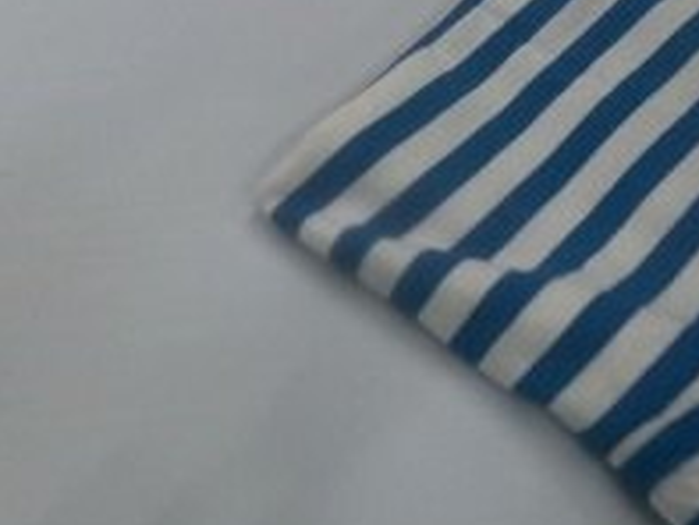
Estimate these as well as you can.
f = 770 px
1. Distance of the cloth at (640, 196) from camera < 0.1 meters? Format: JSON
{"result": false}
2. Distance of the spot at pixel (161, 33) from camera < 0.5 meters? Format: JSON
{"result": true}
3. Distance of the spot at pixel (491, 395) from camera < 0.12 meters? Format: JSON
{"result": false}
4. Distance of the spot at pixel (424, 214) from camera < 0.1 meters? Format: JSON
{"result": false}
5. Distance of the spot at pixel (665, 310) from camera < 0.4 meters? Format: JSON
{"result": true}
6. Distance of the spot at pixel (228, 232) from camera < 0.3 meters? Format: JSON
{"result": true}
